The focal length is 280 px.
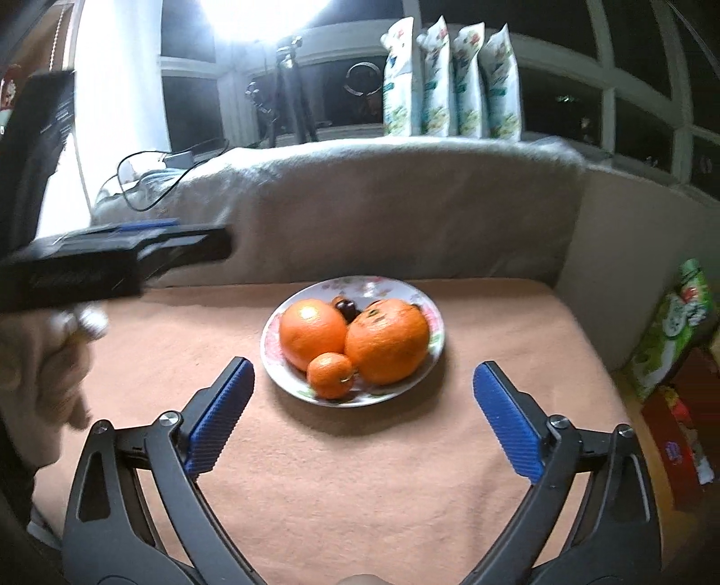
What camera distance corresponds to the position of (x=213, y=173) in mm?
302

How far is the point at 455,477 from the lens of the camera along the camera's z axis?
0.156 meters

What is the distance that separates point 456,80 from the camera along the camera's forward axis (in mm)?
355

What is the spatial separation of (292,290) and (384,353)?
20.0 centimetres

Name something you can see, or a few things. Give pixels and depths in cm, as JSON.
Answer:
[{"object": "floral plate", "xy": [270, 356], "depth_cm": 24.8}, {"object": "dark cherry", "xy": [347, 308], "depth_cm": 28.0}, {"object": "small mandarin", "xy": [331, 376], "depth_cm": 19.7}]

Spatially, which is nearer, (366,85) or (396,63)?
(396,63)

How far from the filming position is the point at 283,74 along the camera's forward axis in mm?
324

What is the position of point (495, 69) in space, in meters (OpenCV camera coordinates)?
(0.235, -0.379, 0.336)

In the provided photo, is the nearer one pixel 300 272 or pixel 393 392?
pixel 393 392

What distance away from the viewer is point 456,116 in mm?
390

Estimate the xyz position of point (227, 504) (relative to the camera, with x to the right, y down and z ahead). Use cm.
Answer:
(-10.2, 16.7, 14.2)

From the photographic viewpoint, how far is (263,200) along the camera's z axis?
302 millimetres

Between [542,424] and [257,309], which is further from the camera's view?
[257,309]

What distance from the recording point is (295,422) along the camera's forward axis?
8.38 inches

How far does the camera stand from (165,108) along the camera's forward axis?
21.84 inches

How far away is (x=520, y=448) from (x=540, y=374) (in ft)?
0.663

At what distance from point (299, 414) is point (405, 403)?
0.093 m

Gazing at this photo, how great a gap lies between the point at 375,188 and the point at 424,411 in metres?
0.232
